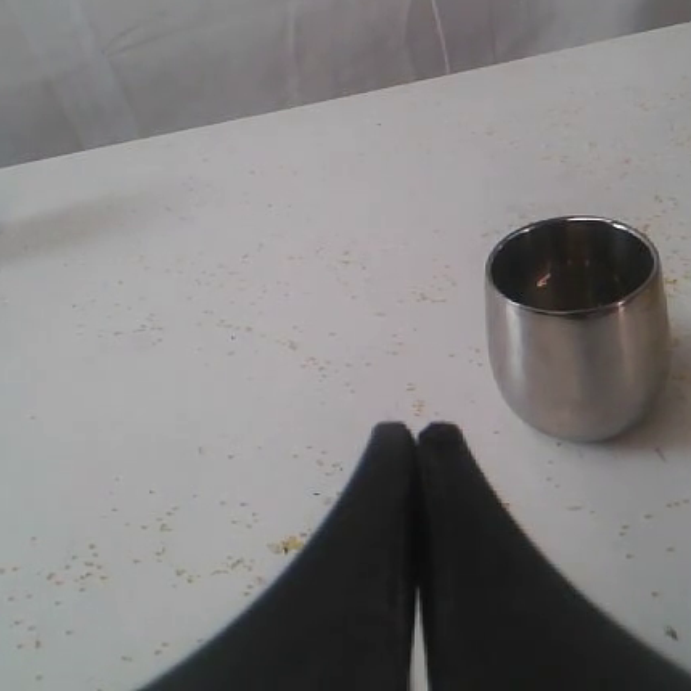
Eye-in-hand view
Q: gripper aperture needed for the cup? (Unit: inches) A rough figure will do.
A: 3
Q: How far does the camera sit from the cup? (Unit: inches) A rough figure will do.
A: 11
